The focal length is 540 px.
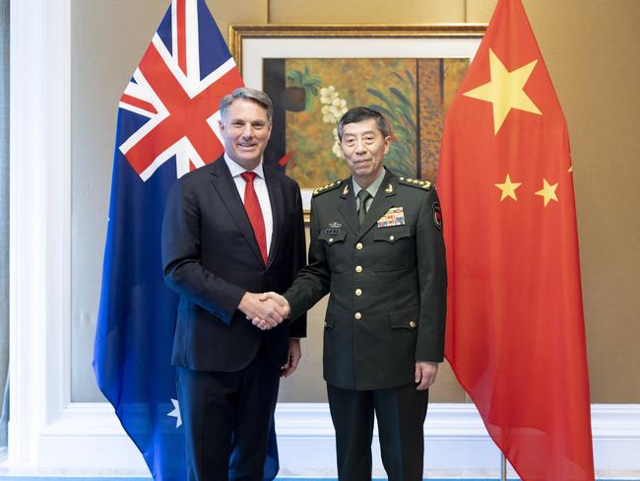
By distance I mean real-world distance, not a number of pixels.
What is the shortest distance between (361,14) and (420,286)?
5.30 ft

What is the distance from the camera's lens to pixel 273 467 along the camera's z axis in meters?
2.13

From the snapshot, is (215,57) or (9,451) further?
(9,451)

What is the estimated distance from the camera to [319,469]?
8.66 feet

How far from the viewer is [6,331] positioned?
107 inches

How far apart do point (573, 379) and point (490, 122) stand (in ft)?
3.41

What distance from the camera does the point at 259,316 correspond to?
1575 mm

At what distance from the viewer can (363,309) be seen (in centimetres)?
168

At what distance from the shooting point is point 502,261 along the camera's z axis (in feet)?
7.07

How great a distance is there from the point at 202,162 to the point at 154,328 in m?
0.70

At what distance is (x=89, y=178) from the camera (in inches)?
107

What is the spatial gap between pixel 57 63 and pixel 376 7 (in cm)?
160

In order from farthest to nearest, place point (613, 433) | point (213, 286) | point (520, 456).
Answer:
point (613, 433) → point (520, 456) → point (213, 286)

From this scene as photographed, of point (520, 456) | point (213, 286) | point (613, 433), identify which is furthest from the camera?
point (613, 433)

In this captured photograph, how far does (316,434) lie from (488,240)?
4.13ft

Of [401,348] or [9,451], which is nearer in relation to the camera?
[401,348]

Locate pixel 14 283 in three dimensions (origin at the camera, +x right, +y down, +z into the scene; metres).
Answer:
(-1.49, 0.21, 2.63)

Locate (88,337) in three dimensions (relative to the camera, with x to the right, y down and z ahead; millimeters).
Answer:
(-1163, 487, 2713)

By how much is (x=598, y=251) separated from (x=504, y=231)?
81 cm

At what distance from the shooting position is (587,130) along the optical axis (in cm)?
265

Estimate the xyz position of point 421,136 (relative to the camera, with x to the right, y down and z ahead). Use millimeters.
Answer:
(498, -507, 2641)

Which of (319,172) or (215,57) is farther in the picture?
(319,172)

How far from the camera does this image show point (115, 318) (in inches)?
83.2
